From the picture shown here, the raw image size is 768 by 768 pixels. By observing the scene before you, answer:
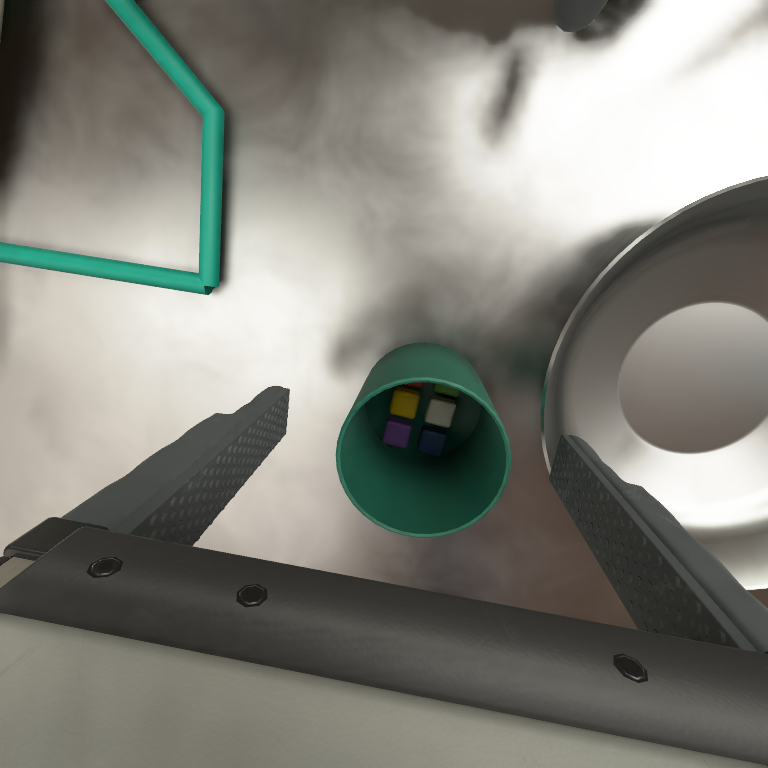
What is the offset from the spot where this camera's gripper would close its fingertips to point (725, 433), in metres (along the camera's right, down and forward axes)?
(0.182, 0.005, 0.043)

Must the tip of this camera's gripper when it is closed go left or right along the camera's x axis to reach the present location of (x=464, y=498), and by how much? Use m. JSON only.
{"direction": "right", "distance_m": 0.023}

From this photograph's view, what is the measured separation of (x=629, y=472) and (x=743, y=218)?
0.142 meters

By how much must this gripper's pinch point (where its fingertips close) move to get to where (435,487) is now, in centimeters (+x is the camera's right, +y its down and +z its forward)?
(1.1, 3.3, 2.9)

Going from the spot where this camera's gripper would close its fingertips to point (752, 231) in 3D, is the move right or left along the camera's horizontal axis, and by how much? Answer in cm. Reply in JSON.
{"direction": "right", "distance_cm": 16.3}

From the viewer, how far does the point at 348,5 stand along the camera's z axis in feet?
0.710

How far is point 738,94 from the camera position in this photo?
21.2 centimetres

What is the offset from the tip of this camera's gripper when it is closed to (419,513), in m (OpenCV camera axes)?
(0.001, 0.040, 0.006)

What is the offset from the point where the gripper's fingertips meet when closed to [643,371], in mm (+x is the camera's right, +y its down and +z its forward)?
(131, -31, 38)

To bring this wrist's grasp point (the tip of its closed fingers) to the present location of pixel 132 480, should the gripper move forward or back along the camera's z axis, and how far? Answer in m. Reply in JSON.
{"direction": "back", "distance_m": 0.095}

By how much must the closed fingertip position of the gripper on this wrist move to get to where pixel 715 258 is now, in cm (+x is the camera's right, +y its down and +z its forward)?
(15.2, -8.8, 1.2)

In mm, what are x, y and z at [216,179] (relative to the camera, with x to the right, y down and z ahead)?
(-92, -112, 235)

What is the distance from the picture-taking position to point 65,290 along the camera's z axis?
0.885 ft

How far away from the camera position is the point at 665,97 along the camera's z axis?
0.215m

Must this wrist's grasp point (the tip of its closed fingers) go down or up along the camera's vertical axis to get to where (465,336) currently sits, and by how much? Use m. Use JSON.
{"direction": "up", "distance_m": 0.052}

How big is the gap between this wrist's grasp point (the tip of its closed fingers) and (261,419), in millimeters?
76

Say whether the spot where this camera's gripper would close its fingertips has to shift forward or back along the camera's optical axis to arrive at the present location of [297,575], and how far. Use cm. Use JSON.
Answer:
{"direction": "back", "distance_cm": 13.4}

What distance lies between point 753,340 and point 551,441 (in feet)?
0.424

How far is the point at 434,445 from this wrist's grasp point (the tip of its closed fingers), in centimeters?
5.7

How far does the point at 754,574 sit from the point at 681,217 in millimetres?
188
